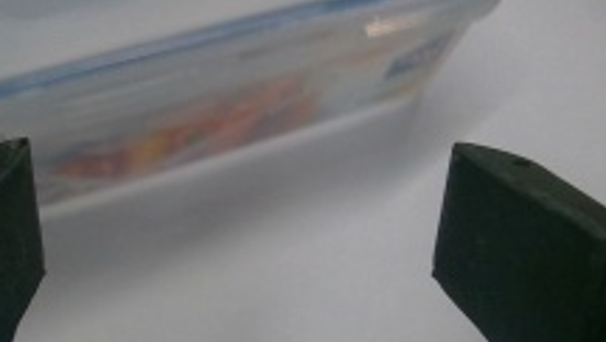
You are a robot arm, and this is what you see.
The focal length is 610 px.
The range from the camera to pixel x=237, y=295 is 18.9 cm.
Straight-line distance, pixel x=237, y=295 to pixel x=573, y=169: 14.8 cm.
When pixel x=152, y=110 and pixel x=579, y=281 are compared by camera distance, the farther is pixel x=152, y=110.
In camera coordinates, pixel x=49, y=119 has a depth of 14.8 cm.
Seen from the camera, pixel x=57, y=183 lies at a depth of 17.8 cm.
